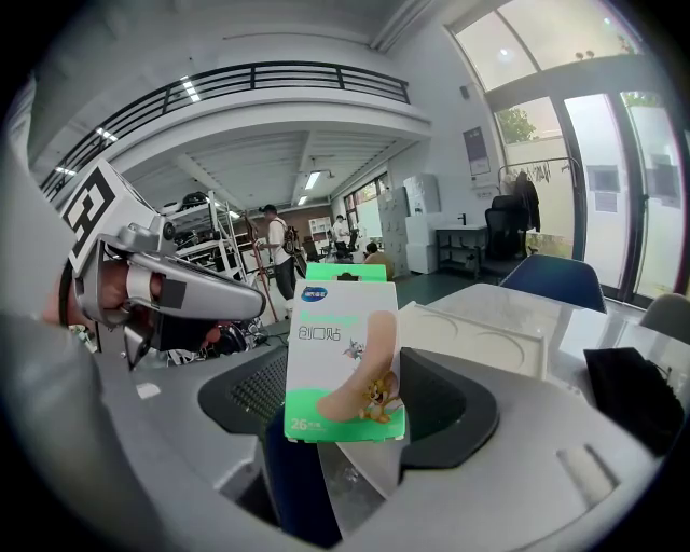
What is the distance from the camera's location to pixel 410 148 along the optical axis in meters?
2.59

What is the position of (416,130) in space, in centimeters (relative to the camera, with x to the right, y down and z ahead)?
(111.4, -216.8, 197.2)

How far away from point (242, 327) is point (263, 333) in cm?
28.5

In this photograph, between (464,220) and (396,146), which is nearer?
(464,220)

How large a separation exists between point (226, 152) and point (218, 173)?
0.75 metres

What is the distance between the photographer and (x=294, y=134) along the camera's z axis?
6.630 feet

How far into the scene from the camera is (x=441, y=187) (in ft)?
7.58

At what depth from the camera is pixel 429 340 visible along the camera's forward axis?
21.3 cm

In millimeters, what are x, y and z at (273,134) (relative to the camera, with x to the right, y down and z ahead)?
(-1068, -1987, 1867)

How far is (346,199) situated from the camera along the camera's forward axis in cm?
502.5

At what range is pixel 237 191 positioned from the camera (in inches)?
139.75

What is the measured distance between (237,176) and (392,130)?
3.11m

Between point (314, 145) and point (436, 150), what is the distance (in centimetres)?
209.0

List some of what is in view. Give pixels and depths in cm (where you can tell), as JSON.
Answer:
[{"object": "container", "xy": [485, 333], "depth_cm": 18.8}, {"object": "small green-and-white plaster package", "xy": [347, 361]}]

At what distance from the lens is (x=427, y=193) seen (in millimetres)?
2336

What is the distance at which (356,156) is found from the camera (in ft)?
10.79

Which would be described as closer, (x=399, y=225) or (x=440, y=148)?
(x=440, y=148)
